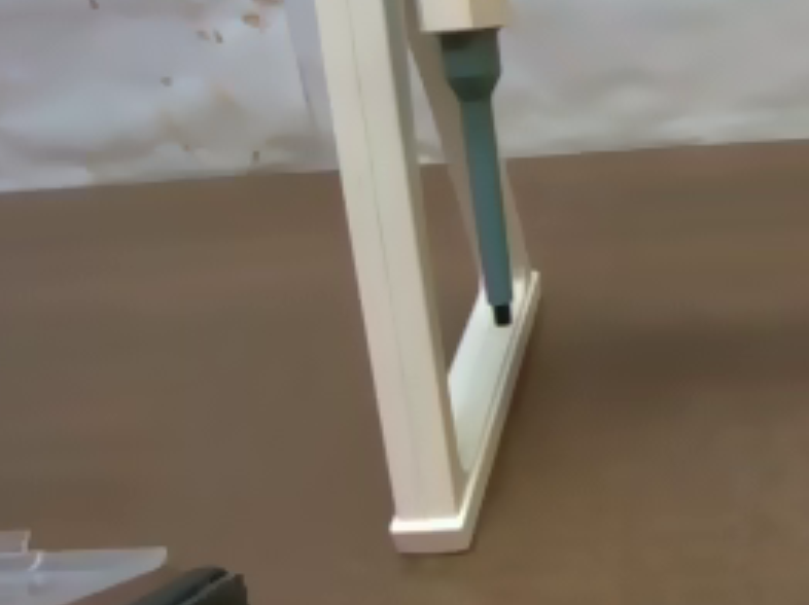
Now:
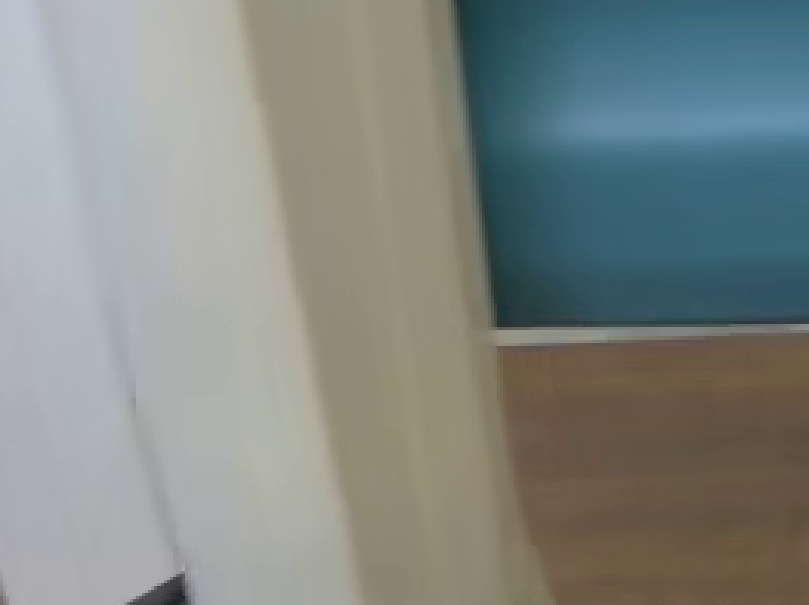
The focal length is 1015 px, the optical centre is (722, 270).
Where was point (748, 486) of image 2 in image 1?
[651, 215]
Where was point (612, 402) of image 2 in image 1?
[561, 180]
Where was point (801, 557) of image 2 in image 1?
[682, 244]
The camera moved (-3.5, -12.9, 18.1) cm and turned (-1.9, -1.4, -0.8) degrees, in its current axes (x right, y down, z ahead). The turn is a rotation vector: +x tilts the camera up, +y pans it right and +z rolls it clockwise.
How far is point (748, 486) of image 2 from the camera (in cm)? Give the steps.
Match in image 1: (651, 215)
Lens distortion: small
Without the rotation = (651, 215) rotated by (1.9, 1.4, 0.8) degrees = (677, 180)
Disparity in y = 180 − 486 = -306 px
Pixels from centre = 180 − 270 = -90 px
Depth = (focal length × move down − pixels from centre × move ahead) ÷ disparity = (1015 × (-12.9) − (-90) × 18.1) ÷ (-306) = (-13093.5 − (-1629)) ÷ (-306) = -11464.5 ÷ (-306) = 37.5 cm
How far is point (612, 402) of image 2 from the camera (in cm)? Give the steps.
Match in image 1: (561, 180)
Lens distortion: small
Without the rotation = (561, 180) rotated by (1.9, 1.4, 0.8) degrees = (587, 144)
Disparity in y = 144 − 402 = -258 px
Pixels from centre = 144 − 270 = -126 px
Depth = (focal length × move down − pixels from centre × move ahead) ÷ disparity = (1015 × (-12.9) − (-126) × 18.1) ÷ (-258) = (-13093.5 − (-2280.6)) ÷ (-258) = -10812.9 ÷ (-258) = 41.9 cm
